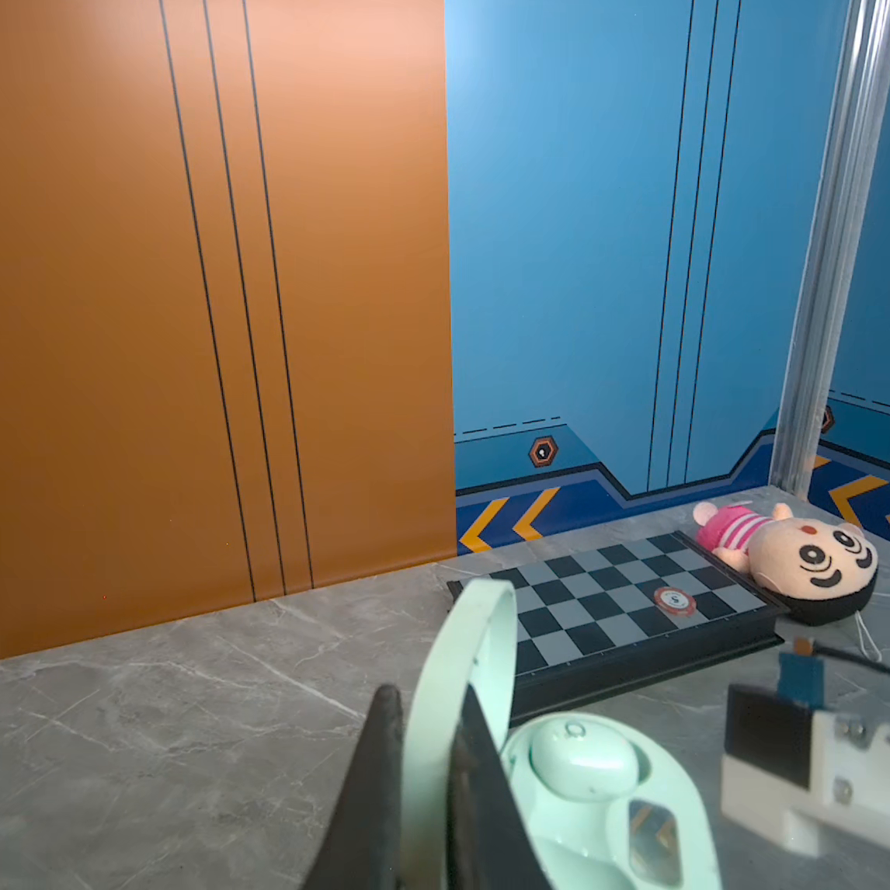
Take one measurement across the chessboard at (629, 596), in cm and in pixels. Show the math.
Physical span ≈ 16.3 cm
Endpoints: (616, 543), (651, 682)
Span in the image = √((651 − 616)² + (682 − 543)²) = 143 px
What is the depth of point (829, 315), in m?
0.788
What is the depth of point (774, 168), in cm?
73.3
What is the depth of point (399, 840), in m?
0.060
